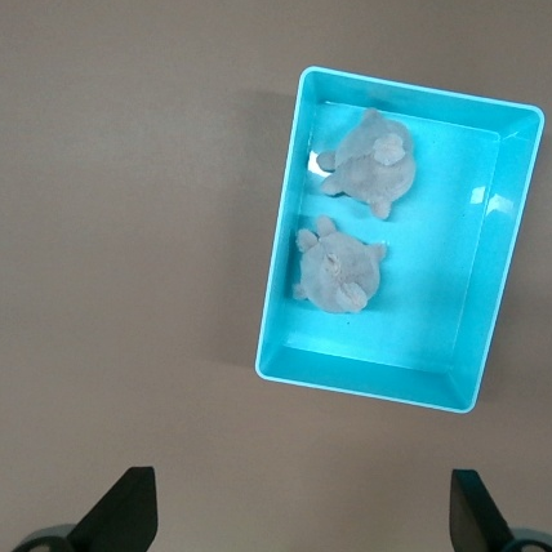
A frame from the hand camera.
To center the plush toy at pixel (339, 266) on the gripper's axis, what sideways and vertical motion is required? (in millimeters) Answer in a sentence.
It's 16 millimeters right and 76 millimeters up in the gripper's frame.

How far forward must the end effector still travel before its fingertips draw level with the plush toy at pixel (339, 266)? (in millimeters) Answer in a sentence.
The forward distance from the fingertips along the approach axis to the plush toy at pixel (339, 266) is 386 millimeters.

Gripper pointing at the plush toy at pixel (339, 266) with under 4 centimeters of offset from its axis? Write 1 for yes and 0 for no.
0

